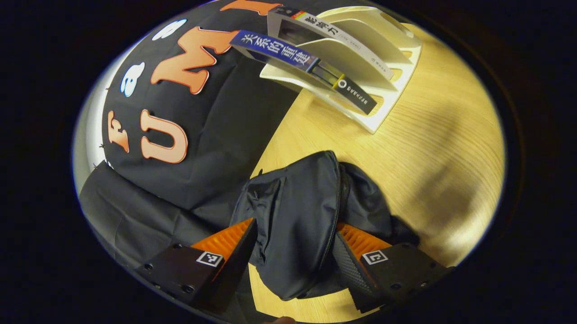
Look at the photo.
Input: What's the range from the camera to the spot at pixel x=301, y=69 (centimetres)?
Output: 15.4cm.
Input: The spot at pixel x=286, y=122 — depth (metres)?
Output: Roughly 0.622m.
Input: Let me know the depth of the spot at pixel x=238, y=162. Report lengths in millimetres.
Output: I'd estimate 789mm.
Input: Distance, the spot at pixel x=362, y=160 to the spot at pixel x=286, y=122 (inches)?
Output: 19.1in or so.
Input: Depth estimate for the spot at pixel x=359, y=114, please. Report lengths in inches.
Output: Its depth is about 8.7in.
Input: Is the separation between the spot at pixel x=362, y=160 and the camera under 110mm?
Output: No
